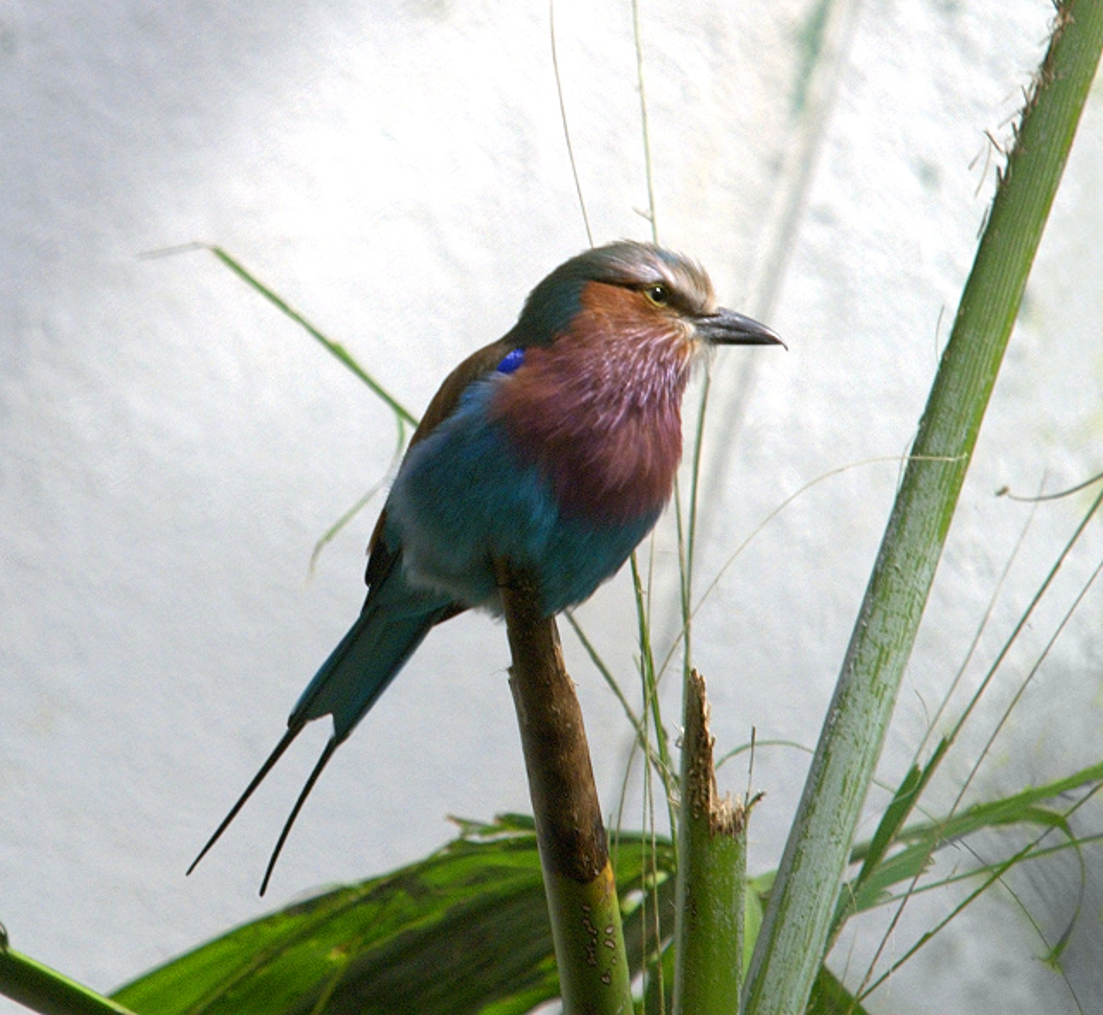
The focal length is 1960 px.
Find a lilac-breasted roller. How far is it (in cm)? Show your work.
Location: (524, 469)
Edges: (193, 867), (695, 267)
Apparent size = sqrt((695 - 193)**2 + (867 - 267)**2) = 782 px
Physical size ~ 30.0 cm
Distance from the camera = focal length * physical size / apparent size = 1960 * 30.0 / 782 = 75.2 cm
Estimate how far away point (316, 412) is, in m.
1.025
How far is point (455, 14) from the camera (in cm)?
104.4
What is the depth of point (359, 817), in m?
1.029
